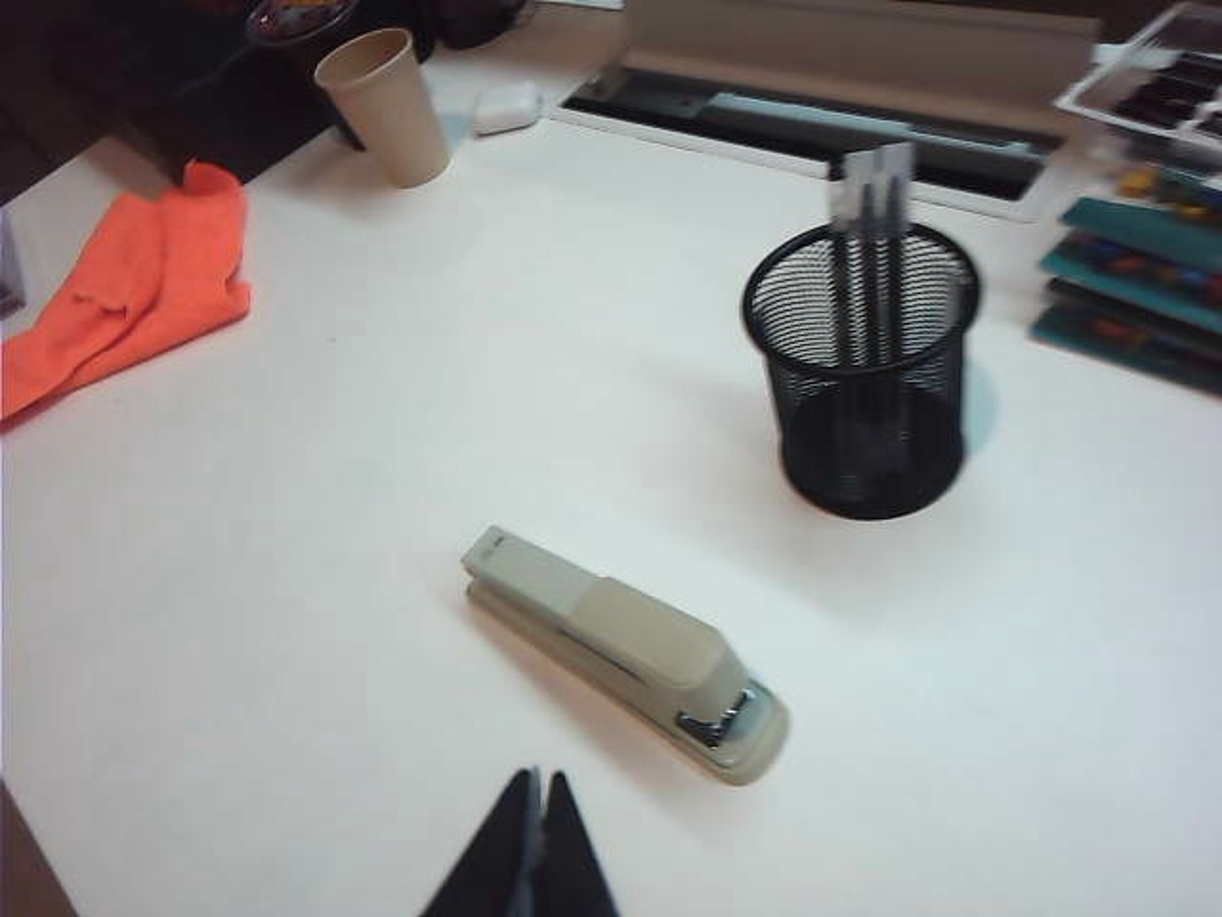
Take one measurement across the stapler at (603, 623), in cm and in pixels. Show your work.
Real size ≈ 16.0 cm
Edges: (481, 536), (782, 750)
Size in the image = sqrt((782 - 481)^2 + (750 - 536)^2) = 369 px
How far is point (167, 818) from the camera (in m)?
0.39
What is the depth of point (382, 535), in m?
0.46
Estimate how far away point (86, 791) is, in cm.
40.5
